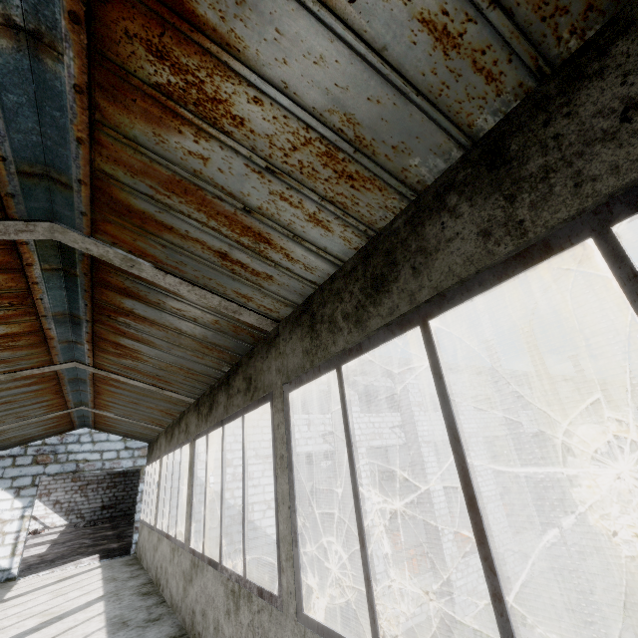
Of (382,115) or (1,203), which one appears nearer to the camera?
(382,115)

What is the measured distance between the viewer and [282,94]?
4.53 feet

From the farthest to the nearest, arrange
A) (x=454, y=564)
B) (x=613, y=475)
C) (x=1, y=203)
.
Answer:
(x=613, y=475) > (x=454, y=564) > (x=1, y=203)

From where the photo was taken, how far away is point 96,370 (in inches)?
189

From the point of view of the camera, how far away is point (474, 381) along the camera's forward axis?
20922 millimetres

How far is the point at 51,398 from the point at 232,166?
21.2 feet

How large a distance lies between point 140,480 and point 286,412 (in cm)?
964

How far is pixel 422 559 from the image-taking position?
656 inches

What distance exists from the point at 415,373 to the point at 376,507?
2309 centimetres

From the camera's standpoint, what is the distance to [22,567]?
893 centimetres

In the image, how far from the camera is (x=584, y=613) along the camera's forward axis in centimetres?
1177

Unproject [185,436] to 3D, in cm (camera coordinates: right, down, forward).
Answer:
(-232, 205, 557)

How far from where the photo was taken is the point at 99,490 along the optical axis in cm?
2280

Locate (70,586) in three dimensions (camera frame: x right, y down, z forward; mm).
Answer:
(-5114, 5503, 6559)

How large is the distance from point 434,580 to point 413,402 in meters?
7.52

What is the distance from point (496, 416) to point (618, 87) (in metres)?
23.4

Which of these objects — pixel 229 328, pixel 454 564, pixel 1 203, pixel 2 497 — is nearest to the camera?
pixel 1 203

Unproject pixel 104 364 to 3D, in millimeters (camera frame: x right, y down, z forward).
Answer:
(-3094, 653, 4594)

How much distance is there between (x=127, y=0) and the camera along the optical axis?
3.94 feet

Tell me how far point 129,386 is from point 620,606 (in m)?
20.0

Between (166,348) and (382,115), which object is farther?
(166,348)

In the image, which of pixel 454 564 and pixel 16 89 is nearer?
pixel 16 89

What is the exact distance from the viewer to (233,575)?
300 cm
